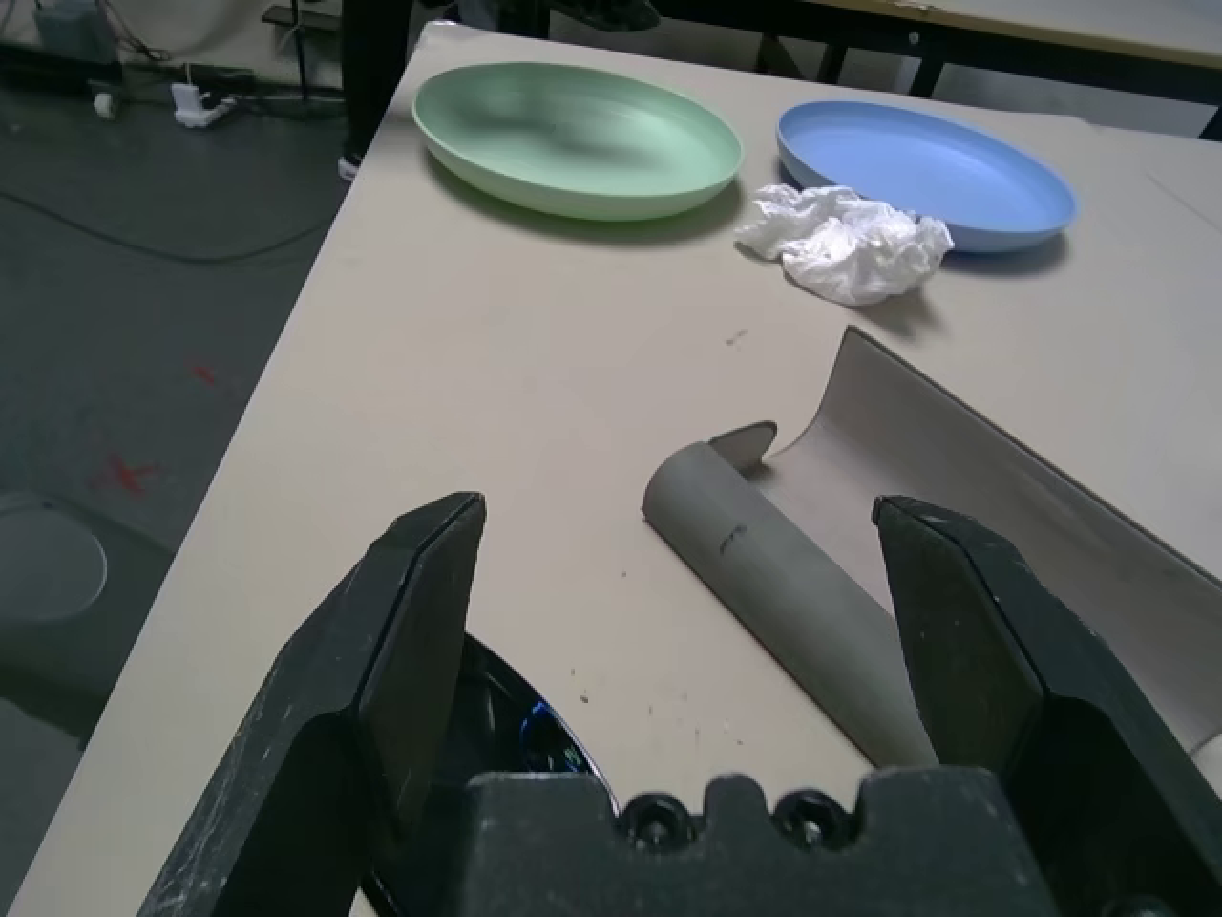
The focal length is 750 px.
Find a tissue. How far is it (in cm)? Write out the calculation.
Position in the image: (850, 249)
Edges: (759, 216), (928, 276)
Span in the image = √((928 - 759)² + (276 - 216)²) = 179 px
True span ≈ 9.0 cm
Depth = focal length × true span / span in the image = 750 × 9.0 / 179 = 37.7 cm
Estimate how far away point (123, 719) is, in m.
0.17
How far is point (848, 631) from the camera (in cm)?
19.8
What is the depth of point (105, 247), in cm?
156.4
